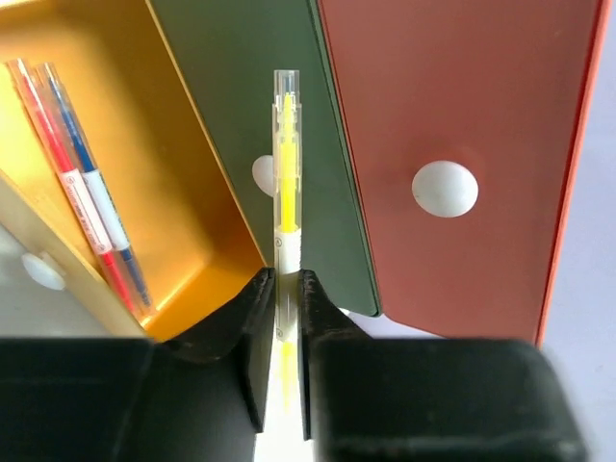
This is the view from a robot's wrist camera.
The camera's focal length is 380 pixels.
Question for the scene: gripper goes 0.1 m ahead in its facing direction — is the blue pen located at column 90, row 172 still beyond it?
No

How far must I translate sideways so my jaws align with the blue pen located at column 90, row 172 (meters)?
Left by 0.108 m

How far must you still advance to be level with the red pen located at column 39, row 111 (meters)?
0.081 m

